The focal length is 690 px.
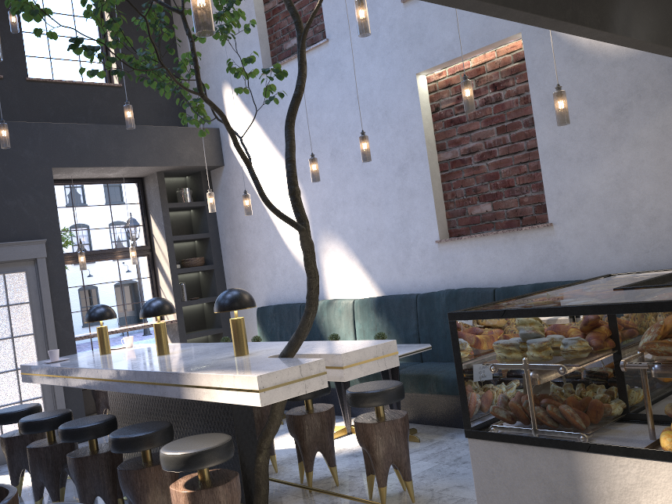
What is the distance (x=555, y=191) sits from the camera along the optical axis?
18.5ft

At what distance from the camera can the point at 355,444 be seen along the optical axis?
5.84 metres

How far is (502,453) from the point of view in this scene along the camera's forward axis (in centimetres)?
237

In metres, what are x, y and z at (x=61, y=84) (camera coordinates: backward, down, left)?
(-8.48, -2.05, 3.37)

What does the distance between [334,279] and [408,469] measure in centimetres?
362

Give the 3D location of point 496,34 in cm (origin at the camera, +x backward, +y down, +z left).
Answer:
(-591, -184, -136)

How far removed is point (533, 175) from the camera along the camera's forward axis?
19.5 feet

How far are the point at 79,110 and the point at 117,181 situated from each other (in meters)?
0.97

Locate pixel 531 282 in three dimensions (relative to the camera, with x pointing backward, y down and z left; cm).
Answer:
(-588, 25, -165)

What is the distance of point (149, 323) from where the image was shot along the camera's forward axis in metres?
8.64

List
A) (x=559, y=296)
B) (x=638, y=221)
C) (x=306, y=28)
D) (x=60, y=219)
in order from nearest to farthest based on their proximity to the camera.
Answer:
(x=559, y=296) → (x=306, y=28) → (x=638, y=221) → (x=60, y=219)

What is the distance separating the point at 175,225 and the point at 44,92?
2.30 m

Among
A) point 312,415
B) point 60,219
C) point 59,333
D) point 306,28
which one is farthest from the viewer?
point 60,219

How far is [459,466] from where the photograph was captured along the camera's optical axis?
486 cm

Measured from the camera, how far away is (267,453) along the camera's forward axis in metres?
4.14

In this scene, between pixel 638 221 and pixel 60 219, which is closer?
pixel 638 221

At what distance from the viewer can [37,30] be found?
10.6 ft

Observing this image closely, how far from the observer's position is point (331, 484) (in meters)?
4.87

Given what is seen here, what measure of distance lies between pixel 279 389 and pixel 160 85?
178cm

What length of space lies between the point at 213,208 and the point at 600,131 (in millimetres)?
4093

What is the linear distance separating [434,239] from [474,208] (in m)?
0.48

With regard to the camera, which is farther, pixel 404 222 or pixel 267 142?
pixel 267 142

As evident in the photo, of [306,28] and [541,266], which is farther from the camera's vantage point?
[541,266]
